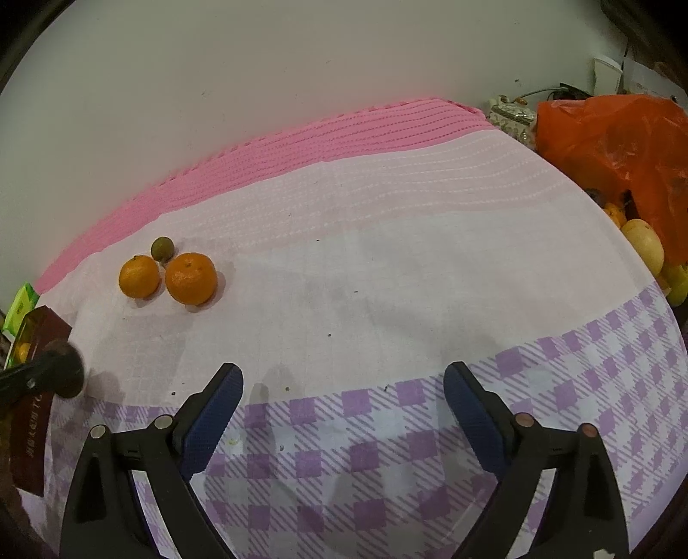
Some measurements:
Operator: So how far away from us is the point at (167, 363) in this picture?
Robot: 14.3 cm
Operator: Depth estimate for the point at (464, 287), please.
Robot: 13.9 cm
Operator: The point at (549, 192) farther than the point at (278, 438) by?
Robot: 6.4 cm
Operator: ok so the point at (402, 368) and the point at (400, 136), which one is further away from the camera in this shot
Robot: the point at (400, 136)
